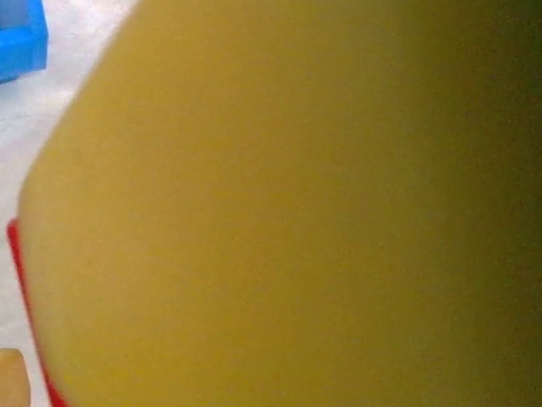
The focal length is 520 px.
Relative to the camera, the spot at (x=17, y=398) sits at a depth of 8.2 cm.
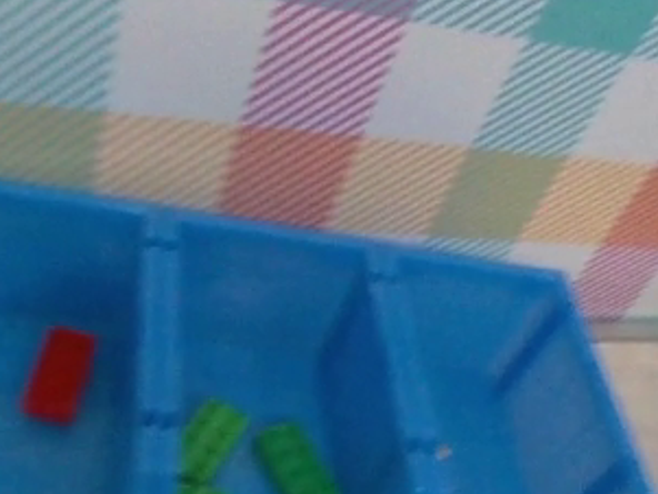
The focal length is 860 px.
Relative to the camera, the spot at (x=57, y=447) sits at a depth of 53.3 cm.
